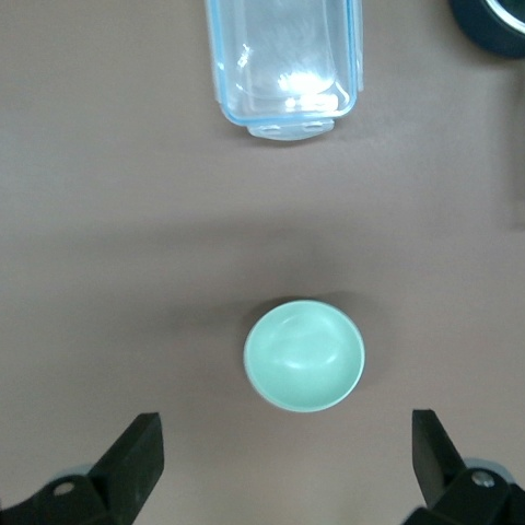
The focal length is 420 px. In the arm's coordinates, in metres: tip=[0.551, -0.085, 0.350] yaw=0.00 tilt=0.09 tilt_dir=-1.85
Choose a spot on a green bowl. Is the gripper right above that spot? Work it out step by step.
Green bowl: pixel (304, 349)
Where the gripper would land: (310, 255)
Offset right in the image ~ -0.009 m
Offset up in the image ~ -0.116 m
Image right, in the arm's axes = (cos(yaw), sin(yaw)) = (cos(0.00), sin(0.00)) = (1.000, 0.000)
Image up, in the arm's axes = (-sin(yaw), cos(yaw)) = (0.000, 1.000)
Move = offset right * image right + offset up * image up = -0.009 * (1.000, 0.000) + (-0.116) * (0.000, 1.000) = (-0.009, -0.116) m
Goal = tip + move = (0.551, -0.085) + (-0.009, -0.116) = (0.542, -0.201) m
Distance to move = sqrt((-0.009)**2 + (-0.116)**2) = 0.116 m
Lined up (within 0.02 m)? 0.116 >= 0.02, so no
